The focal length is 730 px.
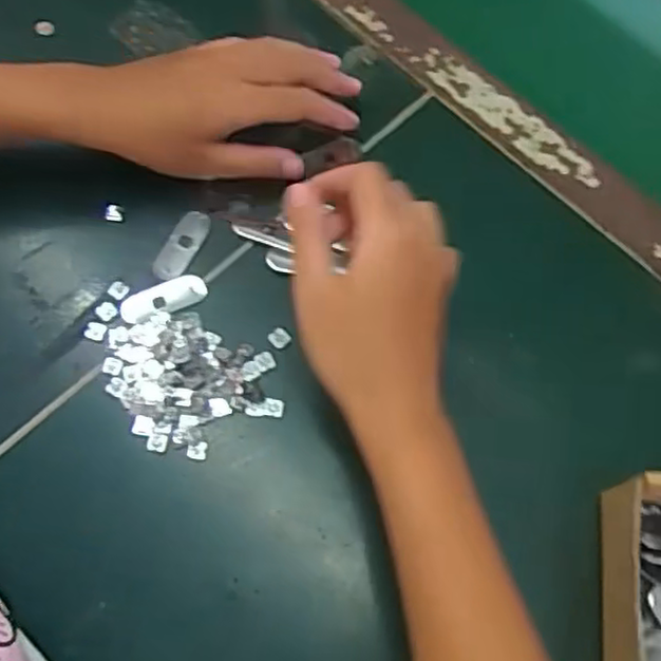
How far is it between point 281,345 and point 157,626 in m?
0.165

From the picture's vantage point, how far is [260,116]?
1.411ft

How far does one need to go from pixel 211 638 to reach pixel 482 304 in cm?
23.7

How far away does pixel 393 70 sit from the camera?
509mm

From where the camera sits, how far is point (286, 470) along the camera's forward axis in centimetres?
40.2

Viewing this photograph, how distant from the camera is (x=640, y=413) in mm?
429

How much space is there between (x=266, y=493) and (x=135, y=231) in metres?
0.180

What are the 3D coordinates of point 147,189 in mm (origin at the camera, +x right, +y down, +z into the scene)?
(-114, -88, 457)

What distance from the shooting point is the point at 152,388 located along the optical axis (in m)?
0.412

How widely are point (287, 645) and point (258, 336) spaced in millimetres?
168

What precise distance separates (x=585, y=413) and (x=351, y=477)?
143 millimetres

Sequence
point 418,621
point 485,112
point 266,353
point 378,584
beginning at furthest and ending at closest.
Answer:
1. point 485,112
2. point 266,353
3. point 378,584
4. point 418,621

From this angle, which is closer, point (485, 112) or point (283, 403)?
point (283, 403)

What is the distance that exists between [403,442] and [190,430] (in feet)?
0.451

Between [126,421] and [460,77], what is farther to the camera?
[460,77]

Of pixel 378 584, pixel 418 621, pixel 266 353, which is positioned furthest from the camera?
pixel 266 353

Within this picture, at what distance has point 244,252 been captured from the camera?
44.8 cm

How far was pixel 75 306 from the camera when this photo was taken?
1.410ft

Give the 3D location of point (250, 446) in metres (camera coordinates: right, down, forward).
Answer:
(-0.044, 0.064, 0.406)

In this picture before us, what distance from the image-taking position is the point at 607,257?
456 millimetres

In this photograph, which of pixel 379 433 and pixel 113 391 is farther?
pixel 113 391

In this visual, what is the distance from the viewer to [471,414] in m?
0.431

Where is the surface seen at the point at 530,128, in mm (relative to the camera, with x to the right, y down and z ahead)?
(132, -134, 494)
